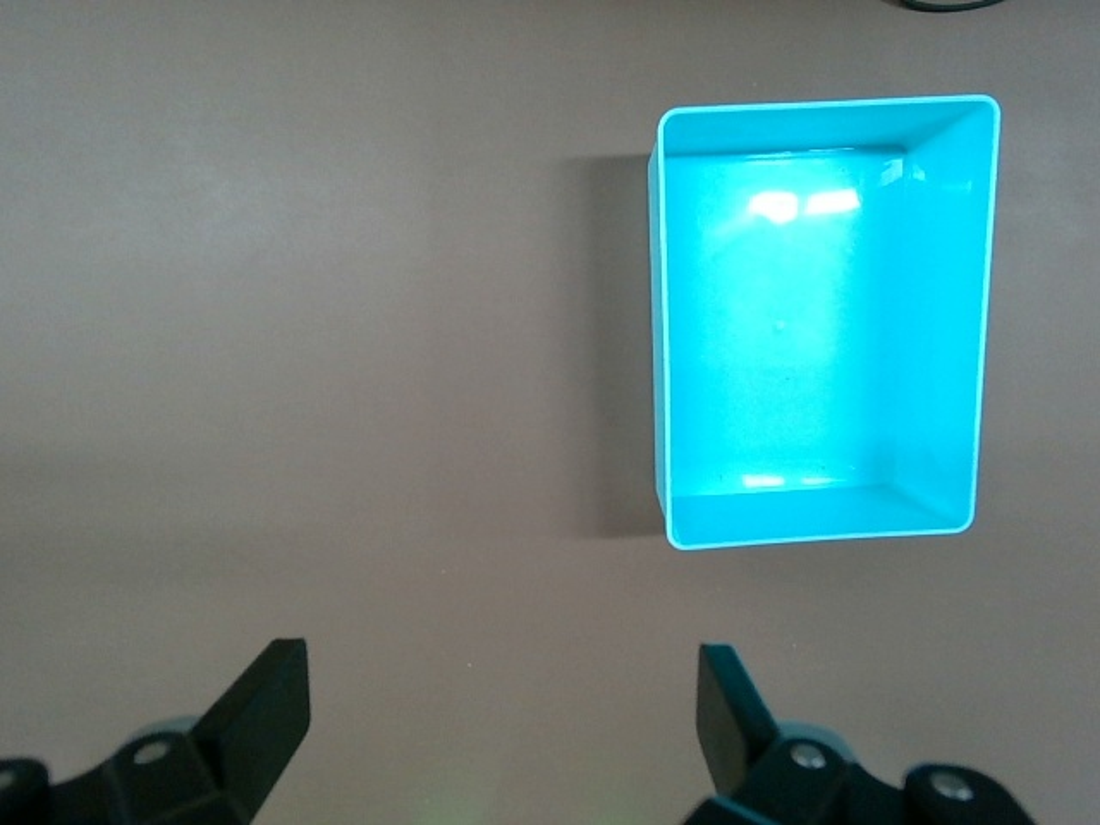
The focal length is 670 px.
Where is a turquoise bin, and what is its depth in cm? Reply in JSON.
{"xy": [822, 231], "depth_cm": 57.8}
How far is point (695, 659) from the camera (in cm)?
64.4
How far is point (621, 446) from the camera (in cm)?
60.5
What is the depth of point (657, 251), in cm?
53.5
